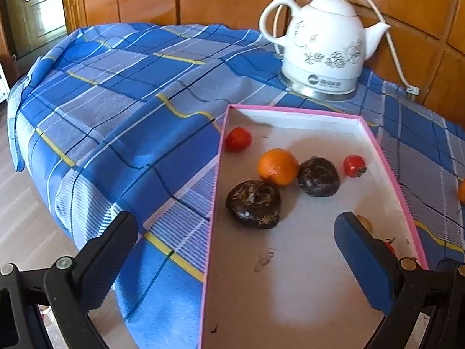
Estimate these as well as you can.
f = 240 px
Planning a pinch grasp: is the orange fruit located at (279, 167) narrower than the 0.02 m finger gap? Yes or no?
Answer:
No
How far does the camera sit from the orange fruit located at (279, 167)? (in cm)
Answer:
21.6 cm
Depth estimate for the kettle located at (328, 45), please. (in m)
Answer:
0.324 m
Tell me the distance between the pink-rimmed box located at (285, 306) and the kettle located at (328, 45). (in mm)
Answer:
346 mm
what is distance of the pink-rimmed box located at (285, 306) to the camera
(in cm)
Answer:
14.7 cm
